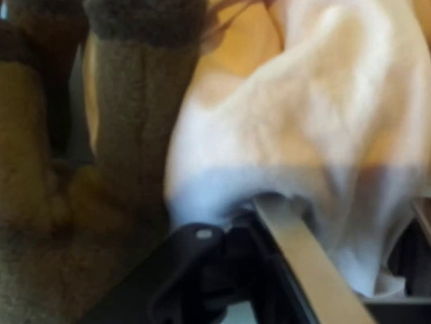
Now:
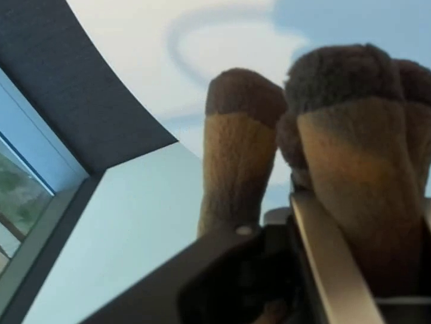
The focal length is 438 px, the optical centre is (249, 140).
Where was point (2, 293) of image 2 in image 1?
out of view
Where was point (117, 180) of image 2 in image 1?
out of view
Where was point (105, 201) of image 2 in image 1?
out of view
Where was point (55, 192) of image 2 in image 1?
out of view
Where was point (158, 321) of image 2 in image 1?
on the gripper
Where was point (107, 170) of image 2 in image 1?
out of view
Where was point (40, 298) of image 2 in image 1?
out of view
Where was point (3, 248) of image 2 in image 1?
out of view
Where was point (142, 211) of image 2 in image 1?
out of view
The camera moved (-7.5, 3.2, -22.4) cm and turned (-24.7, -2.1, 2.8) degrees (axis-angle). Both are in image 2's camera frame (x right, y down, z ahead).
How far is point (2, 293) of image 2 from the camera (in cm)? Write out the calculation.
Match in image 1: out of view, so can't triangulate
Depth: about 140.0 cm
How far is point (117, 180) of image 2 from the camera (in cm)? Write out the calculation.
Match in image 1: out of view, so can't triangulate
Depth: about 168.3 cm
